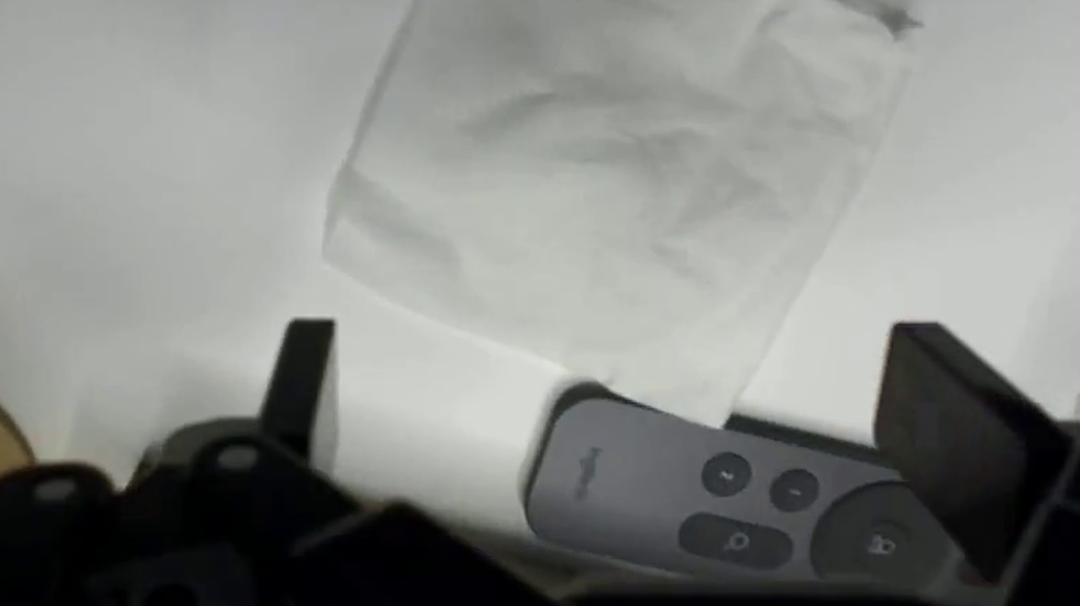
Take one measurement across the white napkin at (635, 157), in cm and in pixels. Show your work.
True size ≈ 12.2 cm
Edges: (392, 54), (827, 239)
Size in the image = √((827 - 392)² + (239 - 54)²) = 473 px
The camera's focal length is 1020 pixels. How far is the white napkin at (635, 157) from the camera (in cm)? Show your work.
Distance from the camera = focal length × true size / size in the image = 1020 × 12.2 / 473 = 26.3 cm
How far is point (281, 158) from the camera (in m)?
0.252
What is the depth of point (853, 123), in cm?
25.3
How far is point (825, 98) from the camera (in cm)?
25.1
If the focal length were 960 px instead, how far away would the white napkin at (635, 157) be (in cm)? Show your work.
Distance from the camera = focal length × true size / size in the image = 960 × 12.2 / 473 = 24.8 cm
